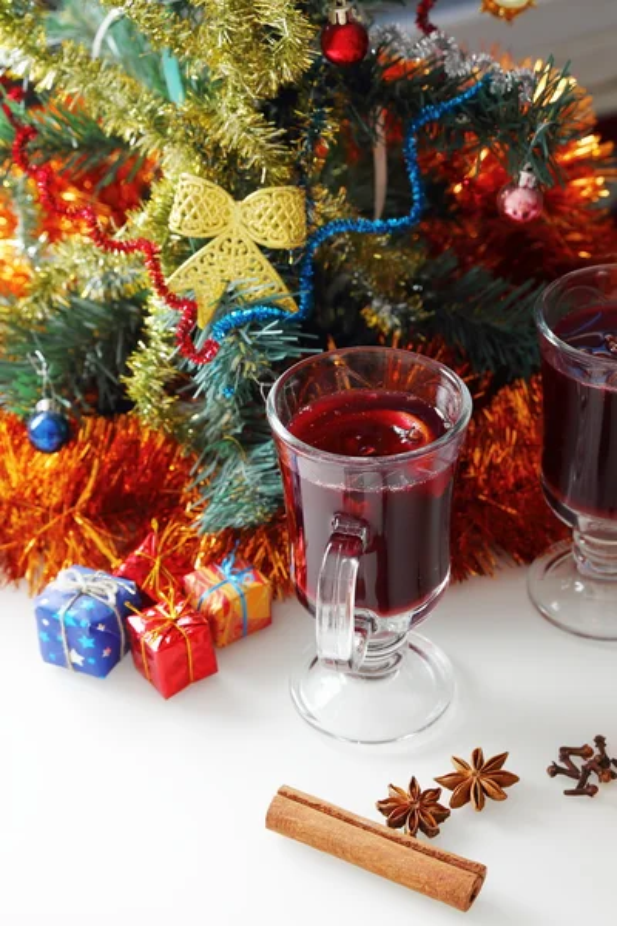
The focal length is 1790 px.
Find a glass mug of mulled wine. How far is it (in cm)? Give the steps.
Location: (369, 530)
Edge pixels: (366, 348), (372, 740)
Apparent size = sqrt((372 - 366)^2 + (740 - 348)^2) = 392 px
True size: about 15.4 cm
Distance = focal length * true size / apparent size = 1790 * 15.4 / 392 = 70.3 cm
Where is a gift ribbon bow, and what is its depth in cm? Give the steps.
Location: (235, 241)
Edge pixels: (170, 286), (303, 195)
Apparent size = sqrt((303 - 170)^2 + (286 - 195)^2) = 161 px
True size: about 6.6 cm
Distance = focal length * true size / apparent size = 1790 * 6.6 / 161 = 73.4 cm
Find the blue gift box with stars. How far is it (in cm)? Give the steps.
Location: (85, 619)
Edge pixels: (70, 669), (101, 573)
Apparent size = sqrt((101 - 70)^2 + (669 - 573)^2) = 101 px
True size: about 4.2 cm
Distance = focal length * true size / apparent size = 1790 * 4.2 / 101 = 74.4 cm
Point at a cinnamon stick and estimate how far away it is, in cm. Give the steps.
Location: (375, 848)
Edge pixels: (270, 804), (478, 891)
Apparent size = sqrt((478 - 270)^2 + (891 - 804)^2) = 225 px
True size: about 8.4 cm
Distance = focal length * true size / apparent size = 1790 * 8.4 / 225 = 66.8 cm
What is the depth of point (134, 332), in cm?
83.4
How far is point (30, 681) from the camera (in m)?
0.750
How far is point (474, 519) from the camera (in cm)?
78.4
